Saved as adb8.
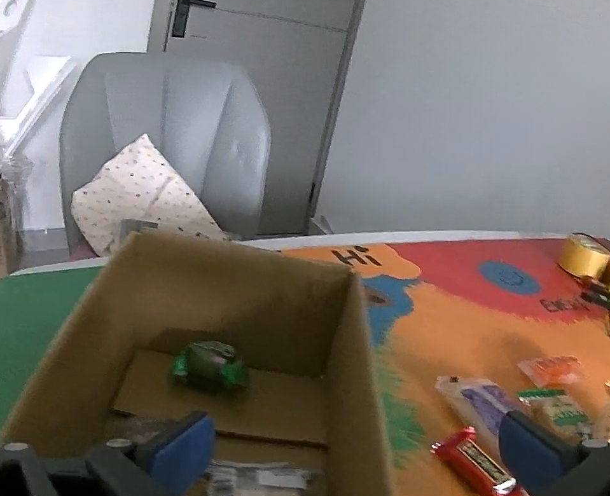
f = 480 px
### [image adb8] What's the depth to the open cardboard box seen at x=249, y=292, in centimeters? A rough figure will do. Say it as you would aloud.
Thirty-two centimetres

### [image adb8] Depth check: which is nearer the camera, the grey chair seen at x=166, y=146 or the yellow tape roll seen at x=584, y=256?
The yellow tape roll

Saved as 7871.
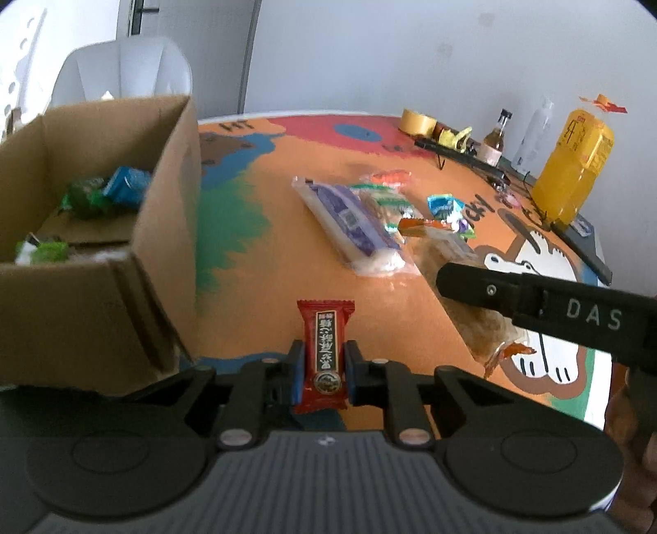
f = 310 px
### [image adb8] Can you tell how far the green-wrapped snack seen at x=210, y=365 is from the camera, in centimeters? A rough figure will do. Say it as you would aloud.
Thirty centimetres

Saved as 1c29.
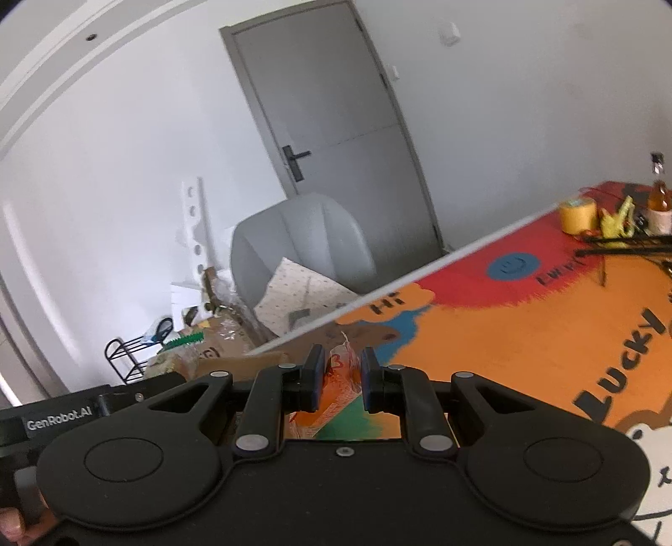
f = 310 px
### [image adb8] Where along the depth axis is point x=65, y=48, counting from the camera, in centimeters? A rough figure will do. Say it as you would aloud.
One hundred fifty centimetres

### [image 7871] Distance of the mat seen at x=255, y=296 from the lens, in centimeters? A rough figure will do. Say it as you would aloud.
Twenty centimetres

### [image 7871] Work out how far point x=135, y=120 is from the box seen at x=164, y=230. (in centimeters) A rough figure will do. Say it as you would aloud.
Seventeen centimetres

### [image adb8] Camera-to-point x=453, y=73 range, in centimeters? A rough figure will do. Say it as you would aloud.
One hundred forty-seven centimetres

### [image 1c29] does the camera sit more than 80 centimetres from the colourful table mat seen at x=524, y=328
No

